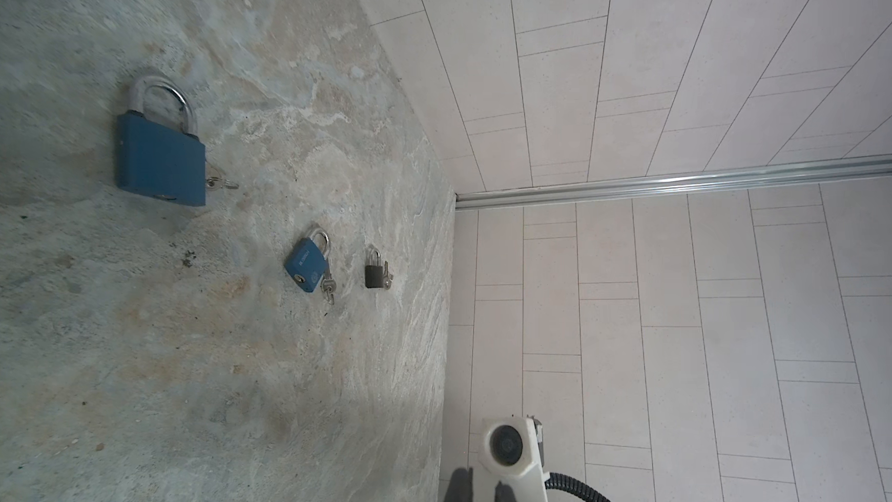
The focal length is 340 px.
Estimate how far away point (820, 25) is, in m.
0.477
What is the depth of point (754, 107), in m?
0.610
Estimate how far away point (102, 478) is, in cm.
18.8
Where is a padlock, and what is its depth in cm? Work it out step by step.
Pixel: (158, 154)
Endpoints: (161, 199), (162, 76)
Span in pixels = √((162 - 161)² + (199 - 76)²) = 123 px
True span ≈ 7.5 cm
Depth = focal length × true span / span in pixels = 340 × 7.5 / 123 = 20.7 cm
